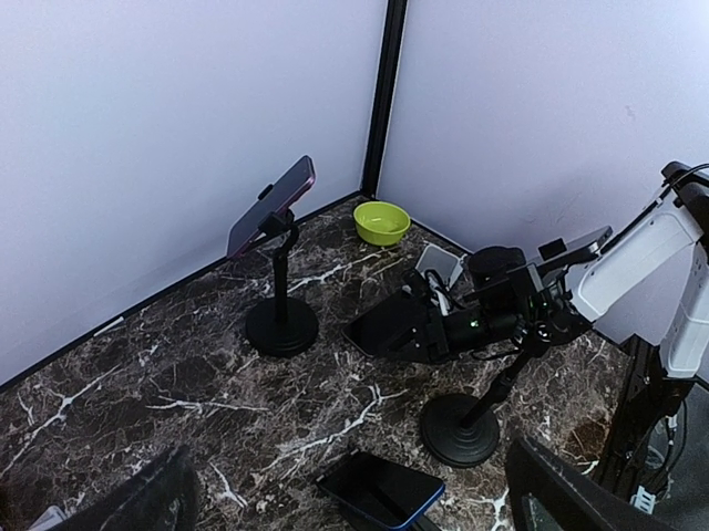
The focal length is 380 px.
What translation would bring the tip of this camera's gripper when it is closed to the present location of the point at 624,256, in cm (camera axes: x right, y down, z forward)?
(25.8, -6.4, 19.8)

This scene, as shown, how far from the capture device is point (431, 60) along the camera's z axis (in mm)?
703

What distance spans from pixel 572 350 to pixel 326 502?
0.494m

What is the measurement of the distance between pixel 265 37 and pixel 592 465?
2.709 feet

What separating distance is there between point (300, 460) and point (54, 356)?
1.385ft

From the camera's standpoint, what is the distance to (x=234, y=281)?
2.109ft

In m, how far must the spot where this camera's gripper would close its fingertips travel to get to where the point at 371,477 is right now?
0.318

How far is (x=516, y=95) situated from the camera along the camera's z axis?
2.033 feet

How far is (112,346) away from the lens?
1.657 ft

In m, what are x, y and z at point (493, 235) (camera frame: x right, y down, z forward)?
(0.325, -0.071, 0.793)

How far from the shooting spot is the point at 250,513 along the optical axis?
363 mm

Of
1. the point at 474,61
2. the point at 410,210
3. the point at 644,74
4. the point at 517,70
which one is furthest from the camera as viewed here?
the point at 410,210

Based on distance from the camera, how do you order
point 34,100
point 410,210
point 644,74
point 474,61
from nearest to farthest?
point 34,100 < point 644,74 < point 474,61 < point 410,210

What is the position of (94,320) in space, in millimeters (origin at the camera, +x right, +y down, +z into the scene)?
(-416, 88, 533)

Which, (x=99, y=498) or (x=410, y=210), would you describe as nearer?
(x=99, y=498)

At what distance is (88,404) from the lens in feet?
1.397

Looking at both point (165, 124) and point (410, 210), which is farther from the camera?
point (410, 210)

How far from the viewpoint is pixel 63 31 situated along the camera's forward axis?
0.299m

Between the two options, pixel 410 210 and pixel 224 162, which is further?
pixel 410 210

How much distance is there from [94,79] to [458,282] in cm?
68.0

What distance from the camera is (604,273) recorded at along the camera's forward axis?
0.292m

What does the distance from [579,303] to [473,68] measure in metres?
0.554

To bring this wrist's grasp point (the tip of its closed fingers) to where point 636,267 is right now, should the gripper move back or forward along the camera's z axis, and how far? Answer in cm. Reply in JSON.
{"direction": "forward", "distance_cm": 19.9}

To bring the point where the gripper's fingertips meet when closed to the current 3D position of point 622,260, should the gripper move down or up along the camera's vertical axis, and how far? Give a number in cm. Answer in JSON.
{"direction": "up", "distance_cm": 6.0}

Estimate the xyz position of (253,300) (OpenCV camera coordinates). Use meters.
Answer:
(-0.153, 0.055, 0.617)

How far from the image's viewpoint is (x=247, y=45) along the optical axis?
51.0 centimetres

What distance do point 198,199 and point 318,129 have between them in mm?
286
